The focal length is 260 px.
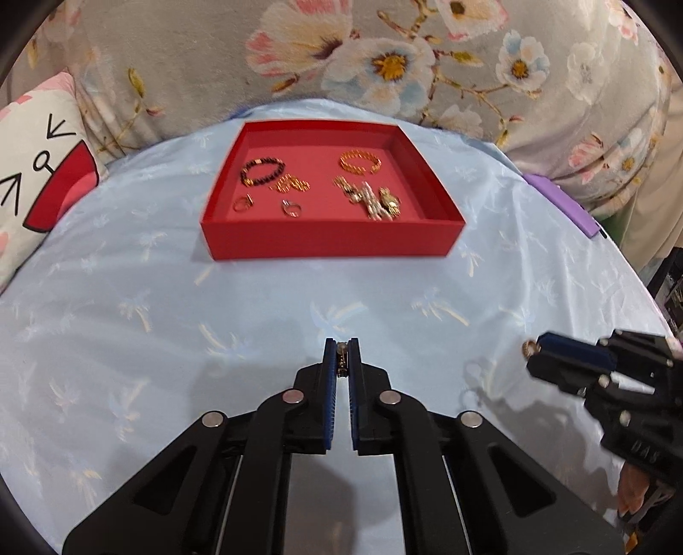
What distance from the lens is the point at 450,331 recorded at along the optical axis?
202 mm

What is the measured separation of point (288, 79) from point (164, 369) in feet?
1.563

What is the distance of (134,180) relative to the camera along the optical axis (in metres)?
0.292

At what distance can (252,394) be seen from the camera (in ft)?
0.494

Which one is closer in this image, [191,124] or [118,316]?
[118,316]

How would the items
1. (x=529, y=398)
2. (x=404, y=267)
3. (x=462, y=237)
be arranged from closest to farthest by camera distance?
(x=529, y=398) < (x=404, y=267) < (x=462, y=237)

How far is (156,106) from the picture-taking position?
321mm

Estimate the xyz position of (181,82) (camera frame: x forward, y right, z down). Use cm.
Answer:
(30.5, -28.7, -34.8)

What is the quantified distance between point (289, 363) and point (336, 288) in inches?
3.07

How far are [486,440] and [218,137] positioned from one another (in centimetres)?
50.1

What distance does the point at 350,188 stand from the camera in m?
0.315

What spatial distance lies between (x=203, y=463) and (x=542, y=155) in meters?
0.823

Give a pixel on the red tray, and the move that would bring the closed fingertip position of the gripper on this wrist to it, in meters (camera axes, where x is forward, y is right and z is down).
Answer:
(333, 246), offset (0.101, -0.007, -0.062)

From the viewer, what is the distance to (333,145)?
1.260 feet

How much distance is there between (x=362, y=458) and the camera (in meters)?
0.130

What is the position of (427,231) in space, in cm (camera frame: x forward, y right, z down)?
(23.0, 7.8, -4.2)

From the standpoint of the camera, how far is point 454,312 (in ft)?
0.707

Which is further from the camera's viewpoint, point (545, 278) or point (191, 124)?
point (191, 124)
